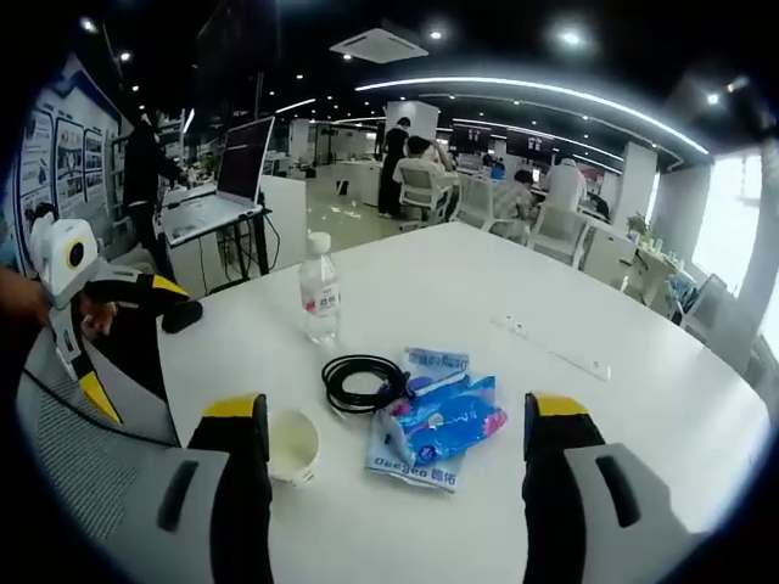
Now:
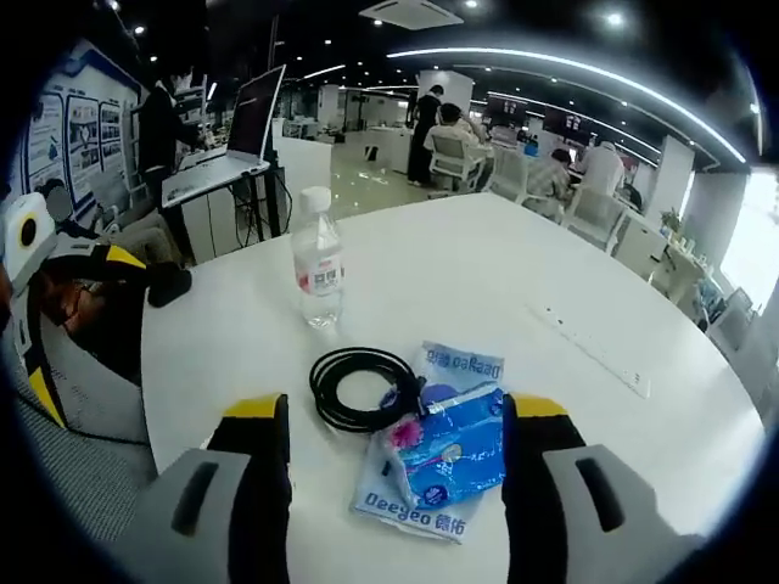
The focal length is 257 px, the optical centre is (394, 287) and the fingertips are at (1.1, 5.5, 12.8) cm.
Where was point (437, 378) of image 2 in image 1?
[418, 373]
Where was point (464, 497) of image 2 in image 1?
[451, 455]
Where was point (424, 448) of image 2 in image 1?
[413, 414]
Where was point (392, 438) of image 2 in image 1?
[389, 415]
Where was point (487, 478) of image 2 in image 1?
[466, 439]
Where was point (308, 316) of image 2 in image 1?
[311, 334]
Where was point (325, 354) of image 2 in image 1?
[329, 361]
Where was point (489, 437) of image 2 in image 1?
[462, 406]
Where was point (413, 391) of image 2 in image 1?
[401, 382]
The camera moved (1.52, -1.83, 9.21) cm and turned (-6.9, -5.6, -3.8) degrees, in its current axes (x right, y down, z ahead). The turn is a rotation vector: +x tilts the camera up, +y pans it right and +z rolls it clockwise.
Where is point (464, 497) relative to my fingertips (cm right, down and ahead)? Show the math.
Same point in image 1: (451, 455)
Lens distortion: too large to triangulate
Depth by eye ≈ 15.4 cm
Right of the camera ≈ 5.8 cm
Down from the camera ≈ 17.5 cm
Offset = (right, down, depth) - fingertips = (5.8, 17.5, 15.4) - (1.1, 5.5, 12.8) = (4.7, 12.0, 2.6) cm
Between the fingers? no
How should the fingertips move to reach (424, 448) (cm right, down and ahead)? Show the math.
Same point in image 1: (413, 414)
Lens distortion: too large to triangulate
Depth by eye ≈ 16.5 cm
Right of the camera ≈ 2.3 cm
Down from the camera ≈ 12.2 cm
Offset = (right, down, depth) - fingertips = (2.3, 12.2, 16.5) - (1.1, 5.5, 12.8) = (1.2, 6.7, 3.7) cm
Between the fingers? no
